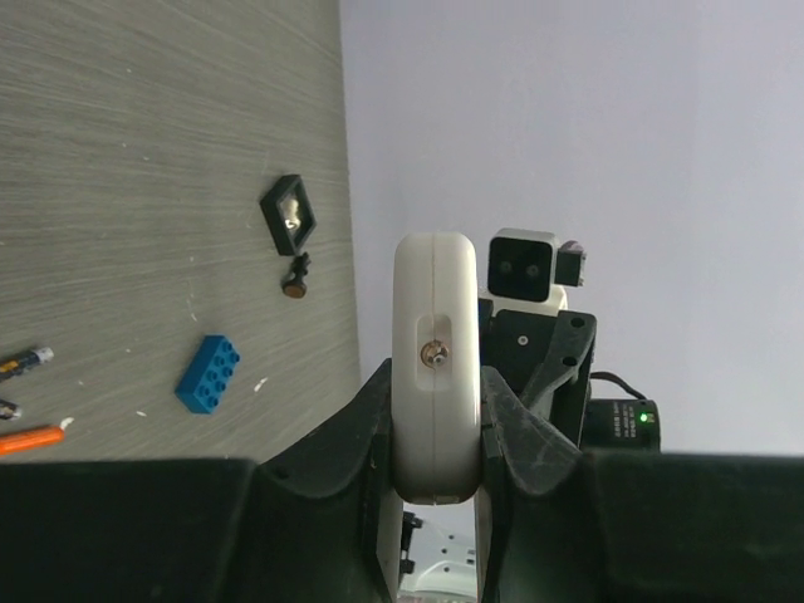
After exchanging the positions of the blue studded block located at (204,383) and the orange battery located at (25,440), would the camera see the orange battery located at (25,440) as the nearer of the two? No
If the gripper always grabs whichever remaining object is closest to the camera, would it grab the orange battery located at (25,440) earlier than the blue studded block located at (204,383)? Yes
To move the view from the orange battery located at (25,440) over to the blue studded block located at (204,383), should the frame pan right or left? Right
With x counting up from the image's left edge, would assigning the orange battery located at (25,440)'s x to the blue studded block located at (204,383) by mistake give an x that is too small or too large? Too small
